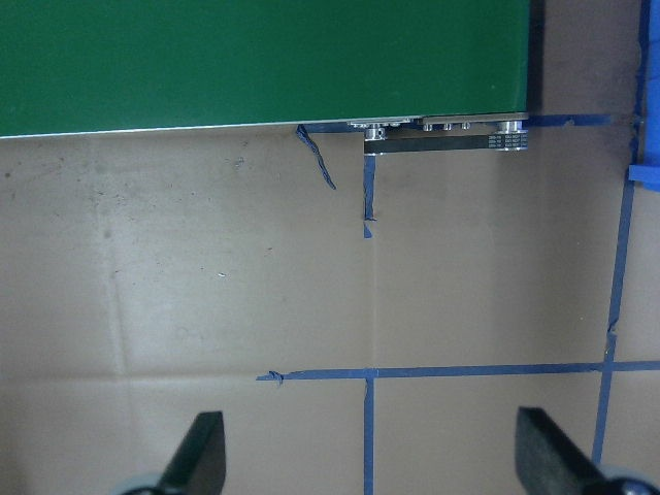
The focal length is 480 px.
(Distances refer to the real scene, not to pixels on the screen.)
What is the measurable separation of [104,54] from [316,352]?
1.028ft

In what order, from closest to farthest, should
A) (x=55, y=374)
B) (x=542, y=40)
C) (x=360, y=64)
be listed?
(x=360, y=64) → (x=542, y=40) → (x=55, y=374)

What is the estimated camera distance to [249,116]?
35.6 centimetres

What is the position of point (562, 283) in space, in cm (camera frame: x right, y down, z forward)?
(22.1, 3.4, 46.0)

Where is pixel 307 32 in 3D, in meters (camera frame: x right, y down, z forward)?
(-0.018, -0.155, 0.345)

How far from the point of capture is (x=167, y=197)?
0.441 m

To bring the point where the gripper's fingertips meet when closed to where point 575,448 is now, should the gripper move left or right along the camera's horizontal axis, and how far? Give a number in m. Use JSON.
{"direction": "right", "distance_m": 0.049}

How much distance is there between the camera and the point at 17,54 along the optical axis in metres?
0.348

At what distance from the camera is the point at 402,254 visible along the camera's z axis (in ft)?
1.487

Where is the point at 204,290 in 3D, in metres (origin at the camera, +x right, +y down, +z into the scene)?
(-0.122, 0.041, 0.461)

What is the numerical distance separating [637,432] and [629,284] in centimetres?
16.4

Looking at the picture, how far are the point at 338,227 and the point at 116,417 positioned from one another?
0.301 meters

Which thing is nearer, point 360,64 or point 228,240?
point 360,64

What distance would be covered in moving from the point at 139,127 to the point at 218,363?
0.785 feet

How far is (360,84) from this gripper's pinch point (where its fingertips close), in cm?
26.2

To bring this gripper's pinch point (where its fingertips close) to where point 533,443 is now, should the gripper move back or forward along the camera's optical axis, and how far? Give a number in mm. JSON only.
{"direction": "back", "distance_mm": 28}

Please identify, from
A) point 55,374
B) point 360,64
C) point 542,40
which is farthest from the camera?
point 55,374

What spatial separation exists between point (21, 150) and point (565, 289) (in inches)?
20.55

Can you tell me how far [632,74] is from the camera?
418 millimetres

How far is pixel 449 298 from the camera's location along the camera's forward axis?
0.463 metres

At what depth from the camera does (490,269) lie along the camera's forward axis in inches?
17.97

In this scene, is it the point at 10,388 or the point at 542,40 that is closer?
the point at 542,40

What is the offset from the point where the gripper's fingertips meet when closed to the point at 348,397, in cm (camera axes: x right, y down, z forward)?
(0.4, 9.4, 32.5)

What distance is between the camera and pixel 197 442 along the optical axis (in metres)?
0.125

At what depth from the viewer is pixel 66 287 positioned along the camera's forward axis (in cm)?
46.0

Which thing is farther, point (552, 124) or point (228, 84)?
point (552, 124)

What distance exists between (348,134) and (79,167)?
24.5 cm
